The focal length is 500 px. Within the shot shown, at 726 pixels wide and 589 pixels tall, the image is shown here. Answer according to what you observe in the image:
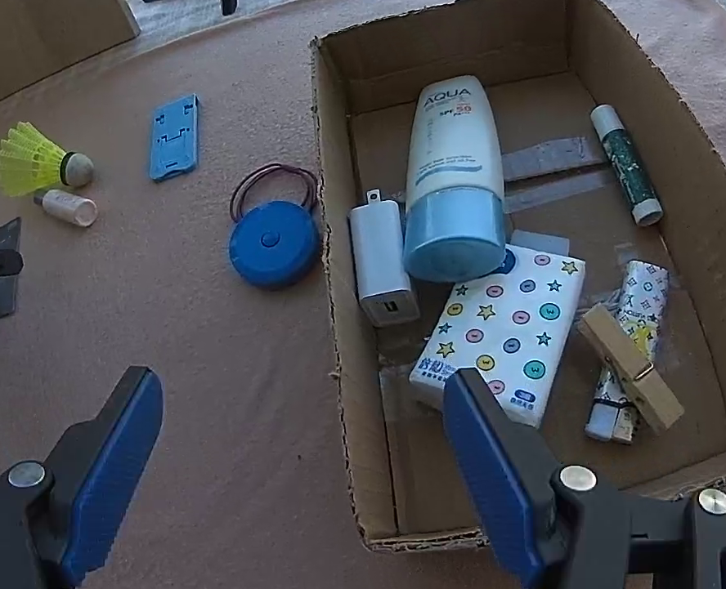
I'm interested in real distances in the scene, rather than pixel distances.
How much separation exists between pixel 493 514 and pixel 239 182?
0.268 m

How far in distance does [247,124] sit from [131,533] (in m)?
0.271

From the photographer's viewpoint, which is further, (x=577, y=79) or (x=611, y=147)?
(x=577, y=79)

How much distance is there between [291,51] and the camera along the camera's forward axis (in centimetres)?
36.1

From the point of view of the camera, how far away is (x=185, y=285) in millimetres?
281

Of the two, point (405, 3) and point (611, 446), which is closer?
point (611, 446)

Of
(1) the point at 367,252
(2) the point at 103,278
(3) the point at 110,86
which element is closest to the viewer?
(1) the point at 367,252

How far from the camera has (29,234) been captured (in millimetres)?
336

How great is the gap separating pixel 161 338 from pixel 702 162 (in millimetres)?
290

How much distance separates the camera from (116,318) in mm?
280

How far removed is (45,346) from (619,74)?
385 mm

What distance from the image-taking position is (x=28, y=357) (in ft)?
0.925

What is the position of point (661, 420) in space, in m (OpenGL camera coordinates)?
(0.116, -0.051, -0.168)

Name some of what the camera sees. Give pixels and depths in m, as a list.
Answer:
- small patterned packet (646,298): 0.200 m
- box (699,184): 0.188 m
- white charger (380,265): 0.214 m
- star-patterned tissue pack (511,331): 0.190 m
- glue stick (625,167): 0.230 m
- wooden clothespin (629,368): 0.179 m

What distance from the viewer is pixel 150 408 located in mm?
103

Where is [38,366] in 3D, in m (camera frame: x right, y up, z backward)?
(-0.207, -0.052, -0.276)

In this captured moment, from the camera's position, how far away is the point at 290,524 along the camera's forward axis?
0.687 feet

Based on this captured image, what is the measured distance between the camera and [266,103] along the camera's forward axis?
33.8cm
